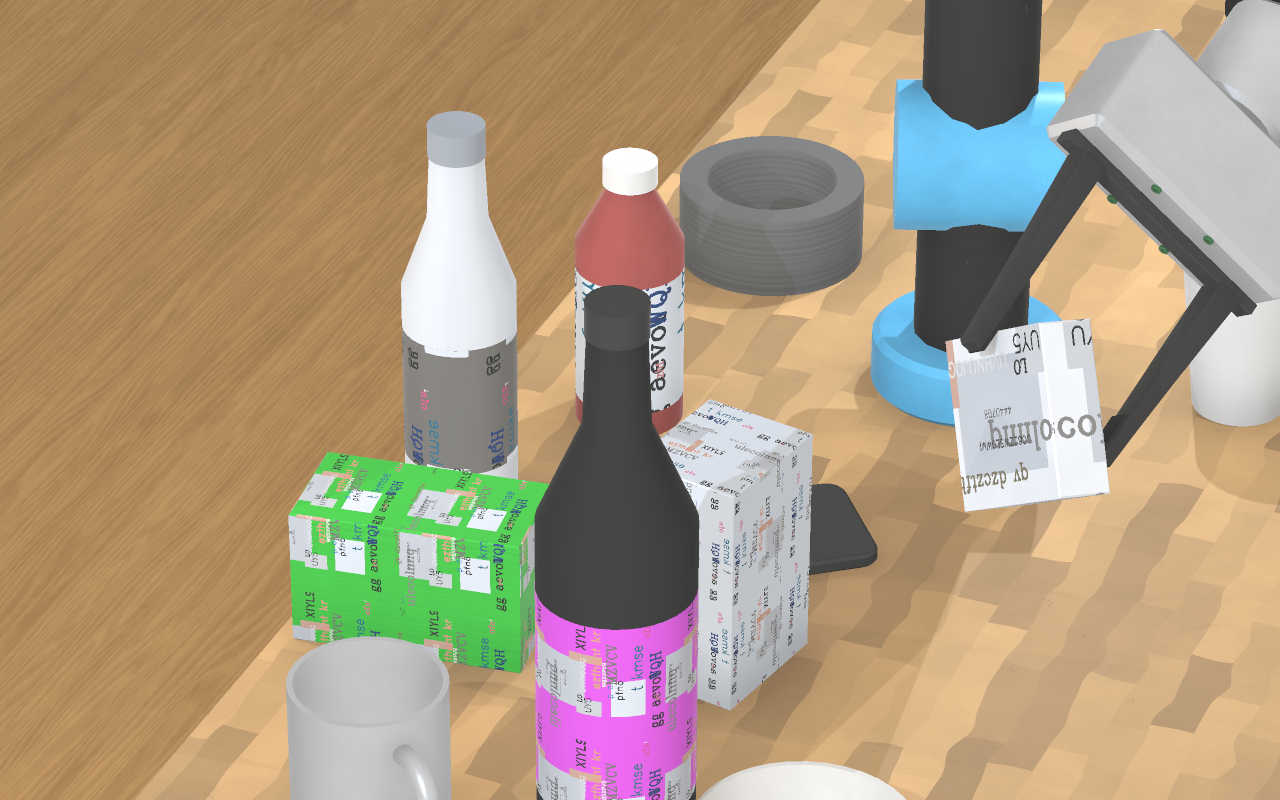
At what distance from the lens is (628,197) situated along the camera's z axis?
2601 mm

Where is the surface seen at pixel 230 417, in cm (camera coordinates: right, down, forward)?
(-35.2, 1.5, 418.6)

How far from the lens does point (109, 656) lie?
3.87 m

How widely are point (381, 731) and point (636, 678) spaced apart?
12.3 centimetres

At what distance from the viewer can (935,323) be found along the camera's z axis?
266.8 cm

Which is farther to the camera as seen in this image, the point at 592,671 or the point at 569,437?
the point at 569,437

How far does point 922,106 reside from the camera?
102.72 inches

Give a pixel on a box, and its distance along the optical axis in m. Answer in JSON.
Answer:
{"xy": [1028, 416], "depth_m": 2.081}

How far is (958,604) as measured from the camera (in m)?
2.52

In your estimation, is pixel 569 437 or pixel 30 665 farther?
pixel 30 665

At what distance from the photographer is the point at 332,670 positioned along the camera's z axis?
2324 mm

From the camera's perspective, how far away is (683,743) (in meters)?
2.27

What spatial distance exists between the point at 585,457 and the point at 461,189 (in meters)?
0.31

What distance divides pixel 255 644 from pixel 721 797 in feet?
5.25

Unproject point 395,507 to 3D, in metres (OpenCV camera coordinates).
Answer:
(-0.123, 0.054, 2.453)

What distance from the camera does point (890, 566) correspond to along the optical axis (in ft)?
8.36

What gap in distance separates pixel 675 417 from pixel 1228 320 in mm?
306
